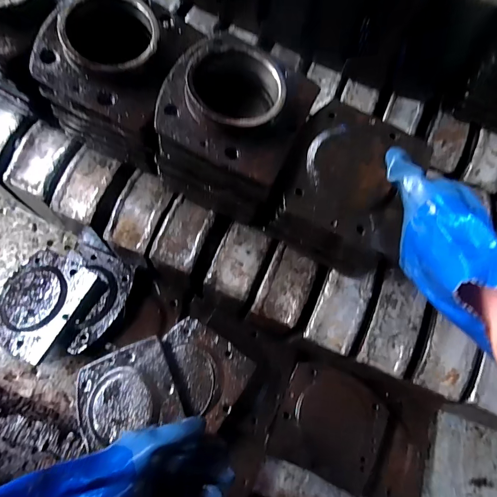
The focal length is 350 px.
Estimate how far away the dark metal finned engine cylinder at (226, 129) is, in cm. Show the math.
Edge pixels: (260, 49), (187, 198)
Real size ≈ 20.2 cm
Size in pixels = √((260 - 187)² + (198 - 49)²) = 166 px
Depth = focal length × real size / size in pixels = 350 × 20.2 / 166 = 42.6 cm
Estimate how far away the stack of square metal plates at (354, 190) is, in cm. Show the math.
Edge pixels: (383, 121), (317, 261)
Real size ≈ 19.3 cm
Size in pixels = √((383 - 317)² + (261 - 121)²) = 155 px
Depth = focal length × real size / size in pixels = 350 × 19.3 / 155 = 43.6 cm
